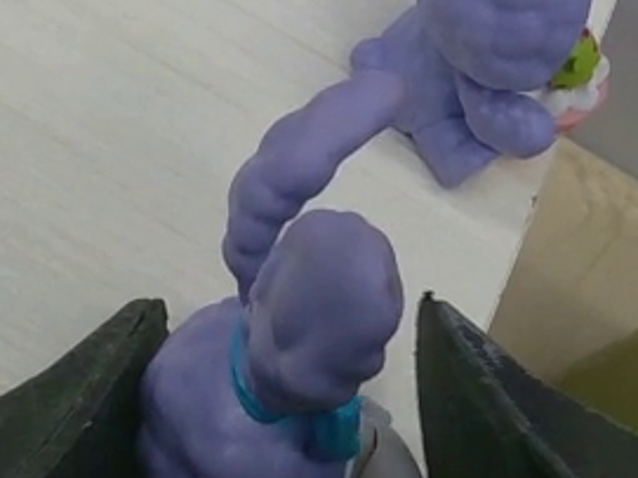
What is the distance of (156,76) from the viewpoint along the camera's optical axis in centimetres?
17.7

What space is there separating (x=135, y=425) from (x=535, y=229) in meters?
0.524

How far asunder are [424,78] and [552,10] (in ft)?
0.113

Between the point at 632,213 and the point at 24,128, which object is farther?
the point at 632,213

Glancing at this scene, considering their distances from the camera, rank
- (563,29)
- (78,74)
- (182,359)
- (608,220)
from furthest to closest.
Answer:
(608,220) > (78,74) > (563,29) > (182,359)

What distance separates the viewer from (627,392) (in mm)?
431

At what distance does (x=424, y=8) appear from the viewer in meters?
0.158

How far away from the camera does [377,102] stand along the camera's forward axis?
9.4cm

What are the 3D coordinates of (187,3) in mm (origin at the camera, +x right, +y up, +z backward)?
(-27, 47, -184)

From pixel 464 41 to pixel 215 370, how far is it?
74 millimetres

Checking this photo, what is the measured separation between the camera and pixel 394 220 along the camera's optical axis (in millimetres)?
181

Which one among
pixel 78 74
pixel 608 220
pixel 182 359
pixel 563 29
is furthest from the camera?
pixel 608 220

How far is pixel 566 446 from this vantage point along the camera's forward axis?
87mm

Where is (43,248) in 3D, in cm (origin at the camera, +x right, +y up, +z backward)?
(-4.8, -0.2, -15.9)

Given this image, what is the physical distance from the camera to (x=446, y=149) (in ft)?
0.586

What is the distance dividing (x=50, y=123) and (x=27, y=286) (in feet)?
0.102

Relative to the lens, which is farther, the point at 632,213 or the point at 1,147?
the point at 632,213

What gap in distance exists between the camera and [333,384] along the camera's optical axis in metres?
0.095

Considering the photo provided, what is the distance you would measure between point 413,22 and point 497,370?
0.089 m

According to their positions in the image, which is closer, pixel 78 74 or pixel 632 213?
pixel 78 74

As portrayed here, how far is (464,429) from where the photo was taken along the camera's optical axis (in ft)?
0.344

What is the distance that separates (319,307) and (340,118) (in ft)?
0.061

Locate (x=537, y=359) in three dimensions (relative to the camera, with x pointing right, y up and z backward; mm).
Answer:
(135, -74, -581)
